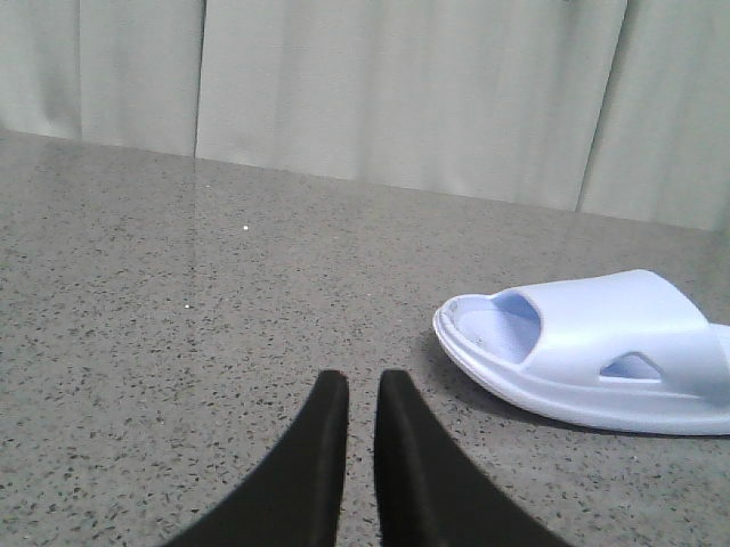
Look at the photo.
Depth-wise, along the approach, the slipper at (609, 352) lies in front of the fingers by 13.3 centimeters.
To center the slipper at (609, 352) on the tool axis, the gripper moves 11.7 centimeters right and 6.6 centimeters down.
